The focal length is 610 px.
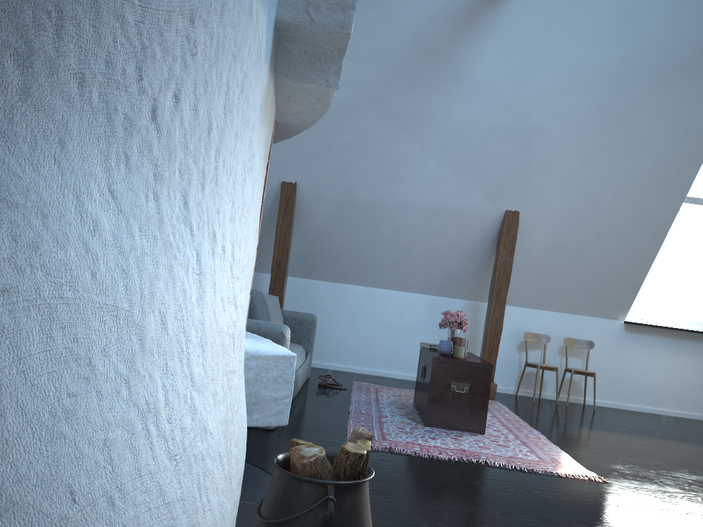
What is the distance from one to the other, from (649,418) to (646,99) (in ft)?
10.4

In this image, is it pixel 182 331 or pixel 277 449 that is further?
pixel 277 449

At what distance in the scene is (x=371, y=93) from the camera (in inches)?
212

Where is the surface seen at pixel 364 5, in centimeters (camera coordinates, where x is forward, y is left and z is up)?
(494, -11, 209)

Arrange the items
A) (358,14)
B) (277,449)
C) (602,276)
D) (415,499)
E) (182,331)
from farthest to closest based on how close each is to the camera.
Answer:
(602,276) → (358,14) → (277,449) → (415,499) → (182,331)

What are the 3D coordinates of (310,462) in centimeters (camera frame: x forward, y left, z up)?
(177, 12, -58)

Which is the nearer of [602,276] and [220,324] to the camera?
[220,324]

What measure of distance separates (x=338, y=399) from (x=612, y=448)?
206 cm

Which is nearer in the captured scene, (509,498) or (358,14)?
(509,498)

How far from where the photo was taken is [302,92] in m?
1.67

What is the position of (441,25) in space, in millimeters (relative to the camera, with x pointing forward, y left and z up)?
(4976, -738, 1950)

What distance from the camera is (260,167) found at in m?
1.52

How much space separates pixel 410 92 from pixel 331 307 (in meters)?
2.53

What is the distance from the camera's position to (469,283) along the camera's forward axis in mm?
6566

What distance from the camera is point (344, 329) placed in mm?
6715

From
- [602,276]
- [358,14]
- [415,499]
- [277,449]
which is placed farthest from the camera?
[602,276]

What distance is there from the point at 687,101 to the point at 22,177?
5.63m

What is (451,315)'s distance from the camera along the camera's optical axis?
4878 millimetres

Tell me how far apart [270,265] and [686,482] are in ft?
14.4

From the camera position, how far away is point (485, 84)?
5236mm

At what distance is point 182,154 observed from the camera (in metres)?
1.05

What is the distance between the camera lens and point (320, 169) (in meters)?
5.90

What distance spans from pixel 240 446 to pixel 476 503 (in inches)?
68.5
